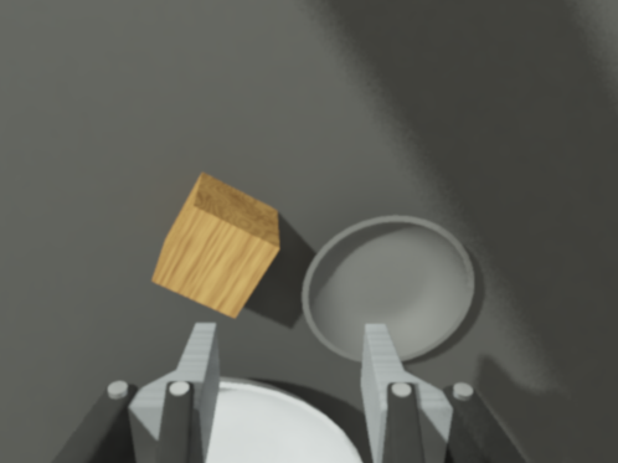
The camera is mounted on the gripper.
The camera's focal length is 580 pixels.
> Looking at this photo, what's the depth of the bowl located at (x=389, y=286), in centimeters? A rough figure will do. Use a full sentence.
In this image, the depth of the bowl located at (x=389, y=286) is roughly 31 centimeters.
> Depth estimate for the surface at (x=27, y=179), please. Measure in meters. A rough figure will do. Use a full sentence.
In camera coordinates, the surface at (x=27, y=179) has a depth of 0.27 meters.
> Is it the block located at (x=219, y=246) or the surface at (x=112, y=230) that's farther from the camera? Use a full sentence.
Between the surface at (x=112, y=230) and the block located at (x=219, y=246), the one that lies farther from the camera is the surface at (x=112, y=230).
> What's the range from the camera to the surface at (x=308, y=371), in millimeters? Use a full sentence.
The camera sees the surface at (x=308, y=371) at a depth of 332 millimeters.
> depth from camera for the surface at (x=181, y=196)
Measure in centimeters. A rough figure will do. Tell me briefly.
The surface at (x=181, y=196) sits 28 centimeters from the camera.
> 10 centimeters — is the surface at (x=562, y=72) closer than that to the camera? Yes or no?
No
